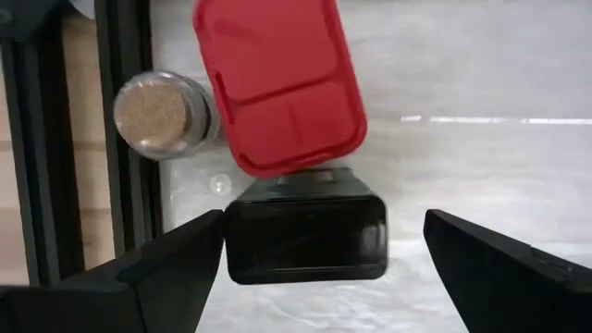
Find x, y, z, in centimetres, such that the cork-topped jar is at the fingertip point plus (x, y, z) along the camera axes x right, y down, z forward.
(-7.0, -4.3, 1.9)
